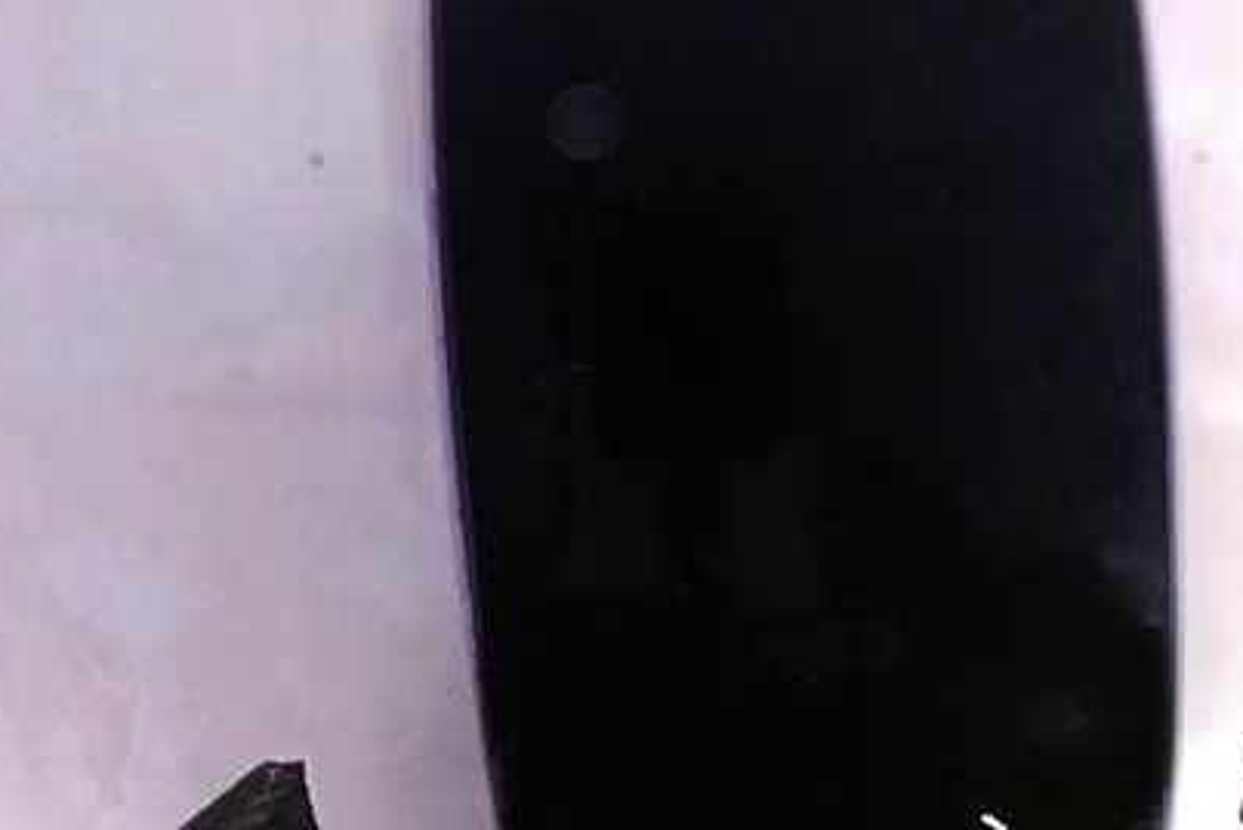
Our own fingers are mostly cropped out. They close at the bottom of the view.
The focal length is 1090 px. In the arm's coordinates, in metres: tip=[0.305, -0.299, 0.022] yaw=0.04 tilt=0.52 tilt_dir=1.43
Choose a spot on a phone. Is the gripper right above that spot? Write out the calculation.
Phone: at (791, 124)
Where the gripper would land: (773, 784)
Error right in the picture: about 0.003 m
Error up in the picture: about 0.068 m
Picture right, in the arm's axes = (cos(yaw), sin(yaw)) = (cos(0.04), sin(0.04)) = (0.999, 0.040)
Picture up, in the arm's axes = (-sin(yaw), cos(yaw)) = (-0.040, 0.999)
Move = error right * picture right + error up * picture up = 0.003 * (0.999, 0.040) + 0.068 * (-0.040, 0.999) = (0.000, 0.068) m
New position = tip + move = (0.305, -0.299) + (0.000, 0.068) = (0.305, -0.231) m
Distance to move = sqrt(0.000^2 + 0.068^2) = 0.068 m
Lined up (within 0.02 m)? 0.068 >= 0.02, so no
